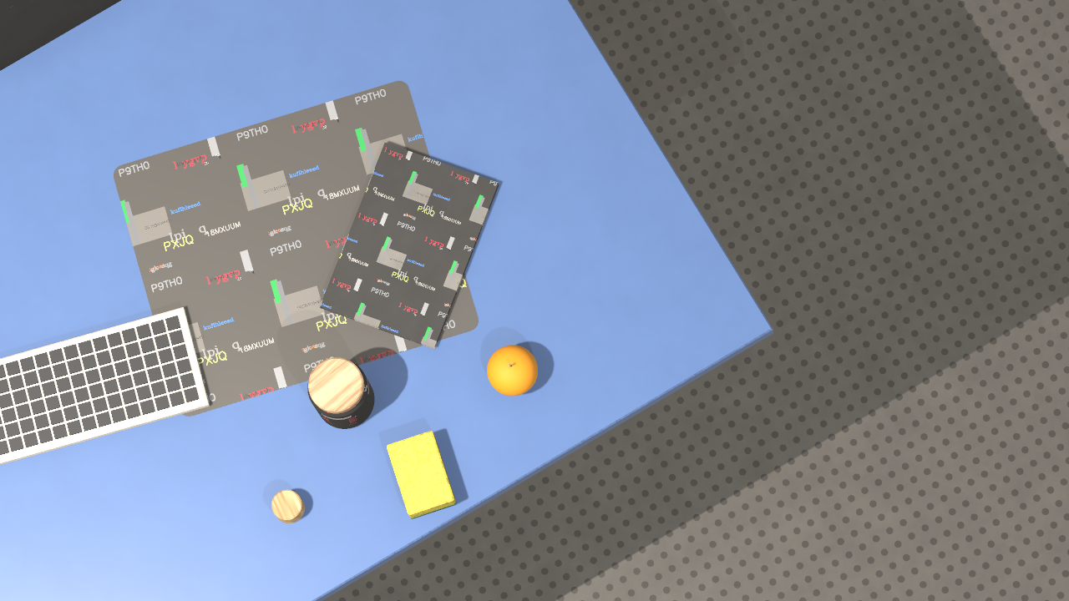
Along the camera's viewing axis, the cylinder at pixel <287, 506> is 4.90 m out.
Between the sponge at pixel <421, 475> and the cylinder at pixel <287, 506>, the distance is 0.17 m.
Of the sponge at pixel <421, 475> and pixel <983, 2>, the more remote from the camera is pixel <983, 2>.
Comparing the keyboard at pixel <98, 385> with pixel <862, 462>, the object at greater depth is pixel <862, 462>.
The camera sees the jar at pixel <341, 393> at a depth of 4.84 m.
